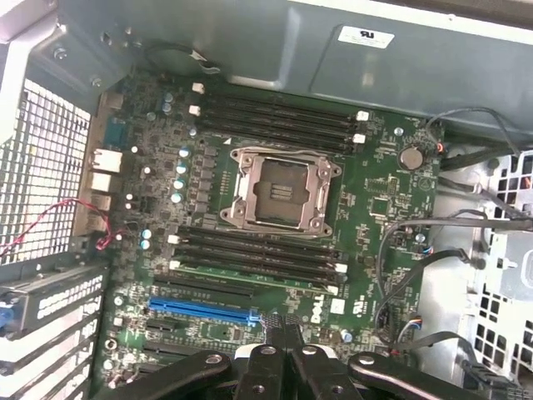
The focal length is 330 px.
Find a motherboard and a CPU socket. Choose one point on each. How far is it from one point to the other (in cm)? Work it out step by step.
Motherboard: at (258, 199), depth ≈ 29.9 cm
CPU socket: at (281, 187), depth ≈ 30.0 cm
Difference across the image ≈ 2.4 cm
Depth difference = 30.0 - 29.9 = 0.1 cm
Distance = √(difference across the image² + depth difference²) = √(2.4² + 0.1²) = 2.4 cm
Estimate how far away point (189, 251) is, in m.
0.294
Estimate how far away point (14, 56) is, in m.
0.167
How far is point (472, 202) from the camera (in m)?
0.324
